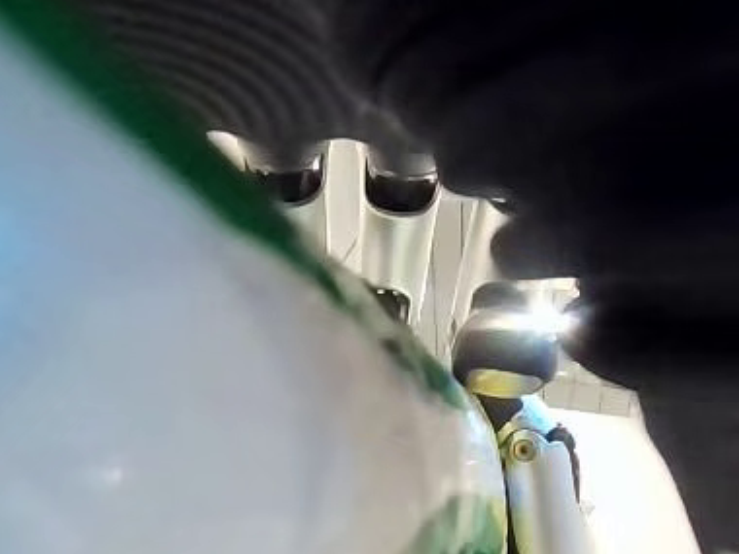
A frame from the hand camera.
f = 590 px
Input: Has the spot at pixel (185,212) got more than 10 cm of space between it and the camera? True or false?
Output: False.
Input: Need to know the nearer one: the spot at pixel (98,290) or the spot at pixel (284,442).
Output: spot at pixel (98,290)
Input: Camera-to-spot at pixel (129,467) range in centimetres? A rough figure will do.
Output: 6
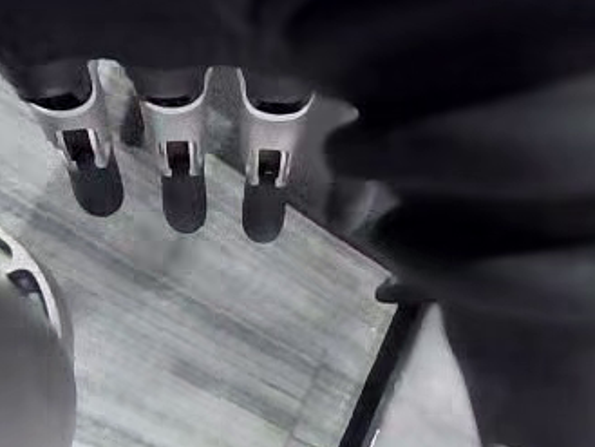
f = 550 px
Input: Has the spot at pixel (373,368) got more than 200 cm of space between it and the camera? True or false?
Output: False.
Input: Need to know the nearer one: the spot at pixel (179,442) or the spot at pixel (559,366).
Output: spot at pixel (559,366)
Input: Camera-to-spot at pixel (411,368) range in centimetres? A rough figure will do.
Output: 67
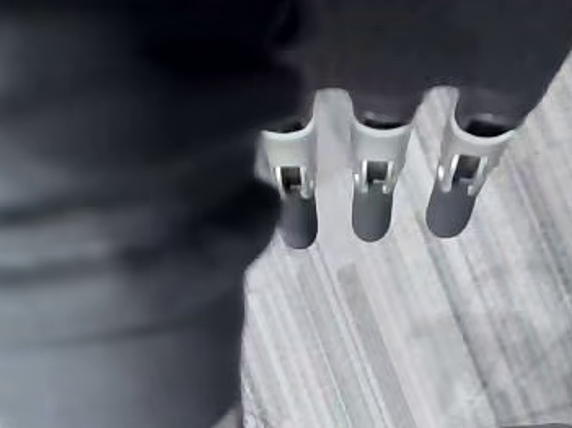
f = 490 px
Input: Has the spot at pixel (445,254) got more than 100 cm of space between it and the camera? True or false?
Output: False.
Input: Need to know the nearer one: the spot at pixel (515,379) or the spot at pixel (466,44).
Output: spot at pixel (466,44)
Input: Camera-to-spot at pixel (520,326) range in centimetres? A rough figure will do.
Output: 57
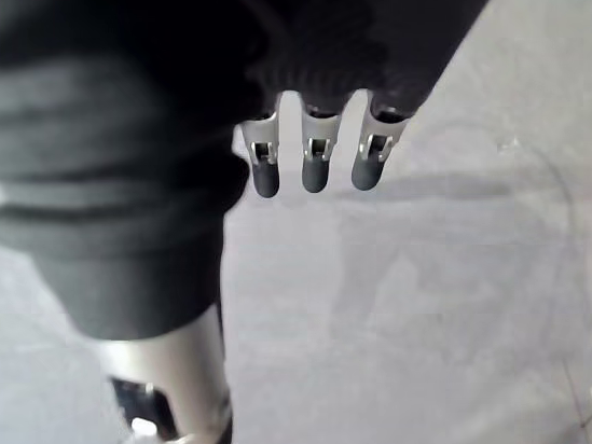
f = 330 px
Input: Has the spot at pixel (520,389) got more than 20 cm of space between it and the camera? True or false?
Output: True.
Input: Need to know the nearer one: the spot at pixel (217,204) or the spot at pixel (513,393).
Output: spot at pixel (217,204)
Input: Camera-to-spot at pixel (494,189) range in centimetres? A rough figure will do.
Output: 33
